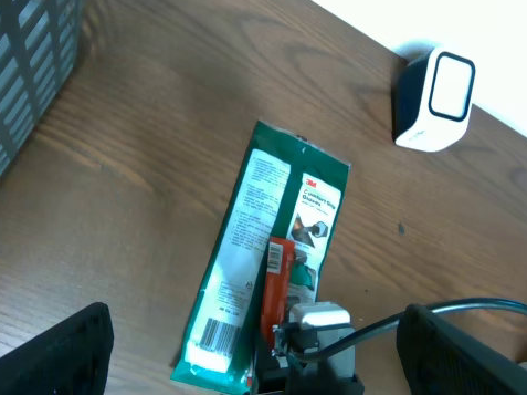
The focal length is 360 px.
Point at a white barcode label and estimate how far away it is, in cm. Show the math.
Pixel: (221, 333)
Opposite edges: (203, 332), (234, 342)
Span in the image = √((234 - 203)² + (342 - 332)²) = 33 px
True span ≈ 3.4 cm
Depth = focal length · true span / span in the image = 360 · 3.4 / 33 = 37.1 cm
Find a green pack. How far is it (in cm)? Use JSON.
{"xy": [292, 179], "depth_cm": 43.5}
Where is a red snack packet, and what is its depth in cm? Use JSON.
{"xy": [280, 255], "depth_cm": 39.9}
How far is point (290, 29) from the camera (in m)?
0.49
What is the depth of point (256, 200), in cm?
41.1
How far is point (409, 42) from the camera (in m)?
0.54
